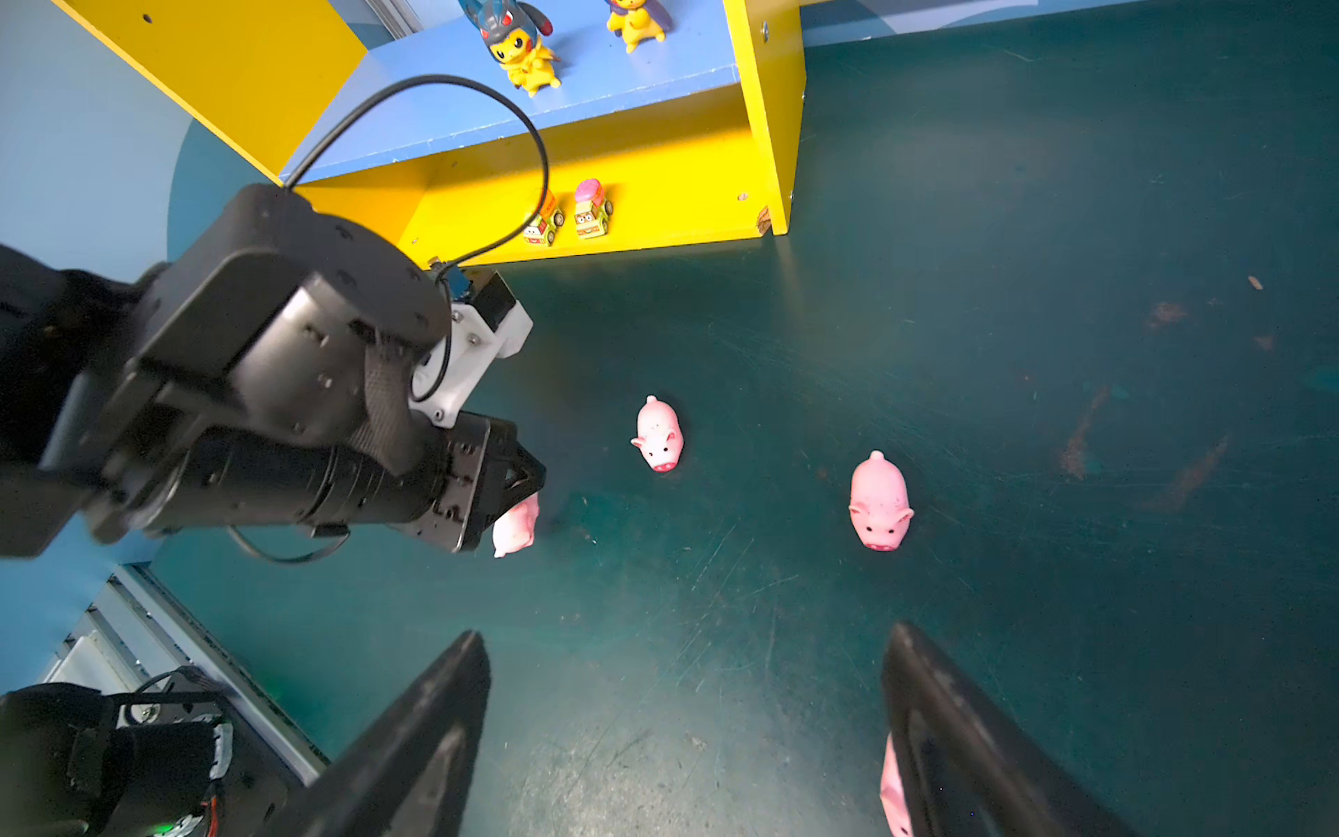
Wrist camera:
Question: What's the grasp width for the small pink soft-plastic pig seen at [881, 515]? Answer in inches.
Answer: Approximately 1.3 in.

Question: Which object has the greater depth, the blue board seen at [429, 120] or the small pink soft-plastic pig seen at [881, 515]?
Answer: The blue board.

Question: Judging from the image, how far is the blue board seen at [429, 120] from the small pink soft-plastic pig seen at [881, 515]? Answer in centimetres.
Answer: Approximately 48.2 cm.

